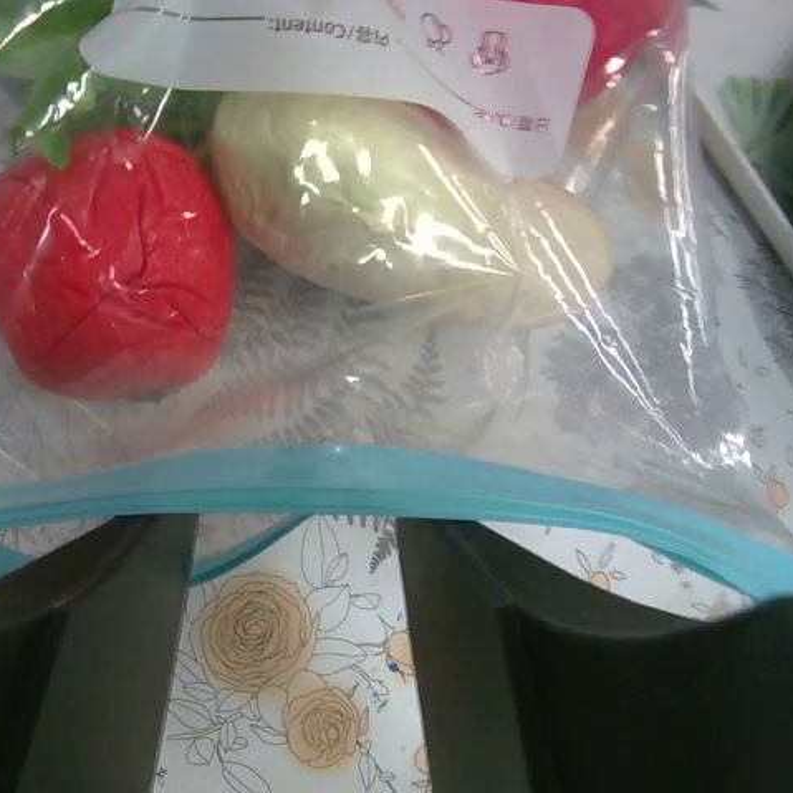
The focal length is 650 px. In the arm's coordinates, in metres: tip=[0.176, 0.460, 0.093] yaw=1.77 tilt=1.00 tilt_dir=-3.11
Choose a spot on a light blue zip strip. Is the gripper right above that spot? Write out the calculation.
Light blue zip strip: pixel (408, 487)
Spot straight below the gripper: (294, 486)
Error right in the picture ≈ 0.017 m
Error up in the picture ≈ 0.001 m
Picture right, in the arm's axes = (cos(yaw), sin(yaw)) = (cos(1.77), sin(1.77)) = (-0.198, 0.980)
Picture up, in the arm's axes = (-sin(yaw), cos(yaw)) = (-0.980, -0.198)
Move = error right × picture right + error up × picture up = 0.017 × (-0.198, 0.980) + 0.001 × (-0.980, -0.198) = (-0.004, 0.016) m
Target = tip + move = (0.176, 0.460) + (-0.004, 0.016) = (0.172, 0.476) m
Length of the move = √((-0.004)² + 0.016²) = 0.016 m
Lined up (within 0.02 m)? 0.016 < 0.02, so yes
